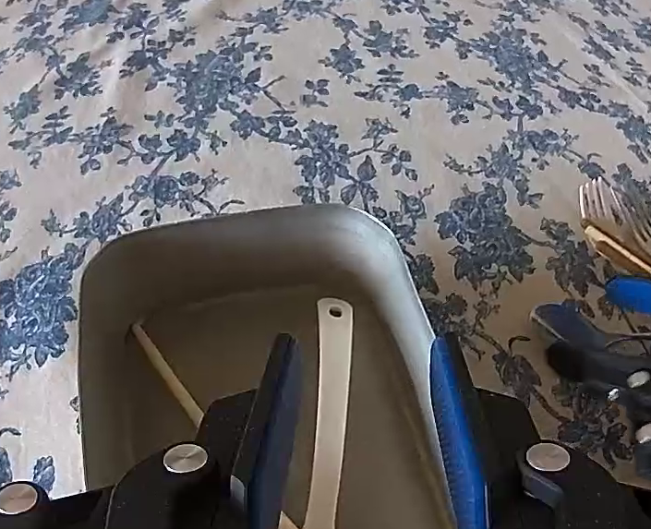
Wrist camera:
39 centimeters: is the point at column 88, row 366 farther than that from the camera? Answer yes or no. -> no
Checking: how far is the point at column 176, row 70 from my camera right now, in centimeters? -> 37.6
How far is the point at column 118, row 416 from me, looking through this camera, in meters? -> 0.207
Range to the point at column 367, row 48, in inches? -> 15.9
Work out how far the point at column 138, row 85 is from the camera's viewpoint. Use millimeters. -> 366
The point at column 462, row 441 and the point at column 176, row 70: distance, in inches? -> 14.0
